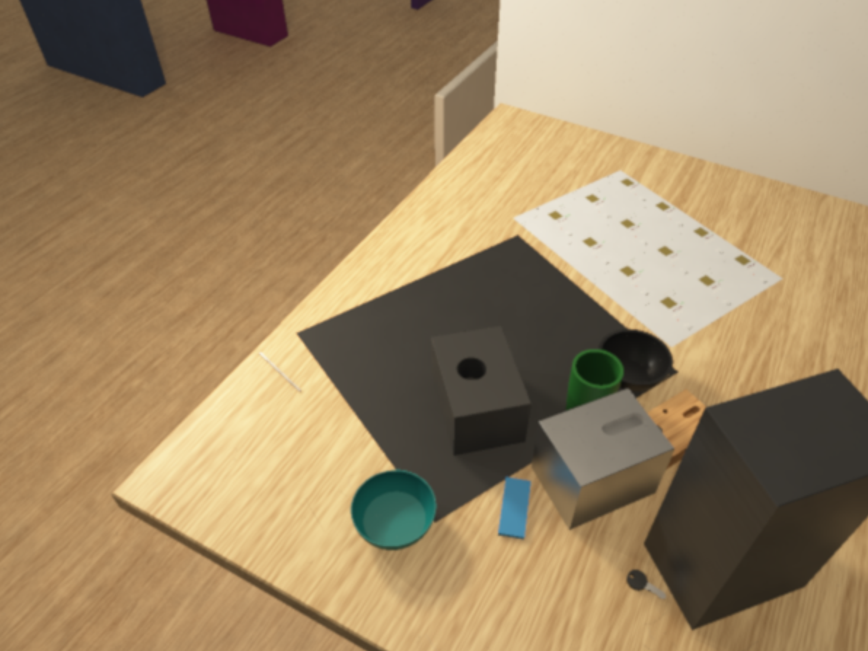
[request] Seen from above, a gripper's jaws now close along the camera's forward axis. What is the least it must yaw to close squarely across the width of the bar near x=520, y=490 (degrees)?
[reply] 79
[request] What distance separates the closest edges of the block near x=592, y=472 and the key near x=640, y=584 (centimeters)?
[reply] 6
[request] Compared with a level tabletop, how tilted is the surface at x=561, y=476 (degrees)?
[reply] 90
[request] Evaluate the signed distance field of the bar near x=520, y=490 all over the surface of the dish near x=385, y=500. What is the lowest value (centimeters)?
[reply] 6
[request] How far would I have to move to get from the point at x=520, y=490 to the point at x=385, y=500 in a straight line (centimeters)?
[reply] 13
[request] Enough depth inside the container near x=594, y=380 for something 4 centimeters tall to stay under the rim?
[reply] yes
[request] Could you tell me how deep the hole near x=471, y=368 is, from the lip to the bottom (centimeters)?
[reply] 3
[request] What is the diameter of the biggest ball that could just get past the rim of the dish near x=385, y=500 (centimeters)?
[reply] 8
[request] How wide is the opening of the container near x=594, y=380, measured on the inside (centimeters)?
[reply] 4
